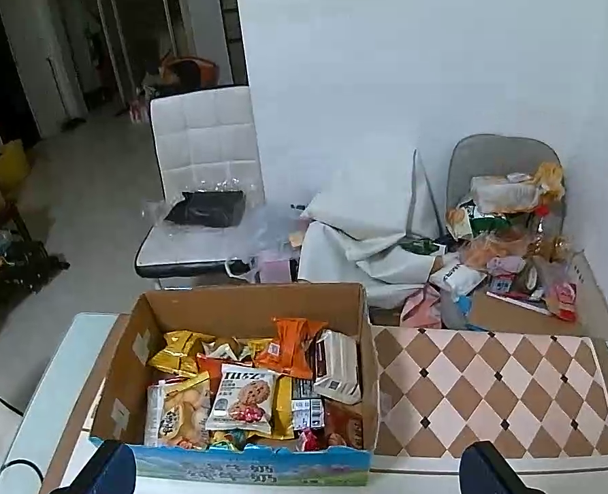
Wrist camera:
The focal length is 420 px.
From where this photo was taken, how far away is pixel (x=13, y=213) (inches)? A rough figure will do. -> 75 in
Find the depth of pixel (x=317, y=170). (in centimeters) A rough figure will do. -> 131 cm
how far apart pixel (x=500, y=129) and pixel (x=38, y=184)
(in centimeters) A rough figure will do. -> 339 cm
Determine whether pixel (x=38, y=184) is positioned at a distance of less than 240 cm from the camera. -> Nope
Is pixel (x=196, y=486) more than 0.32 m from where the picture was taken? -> Yep
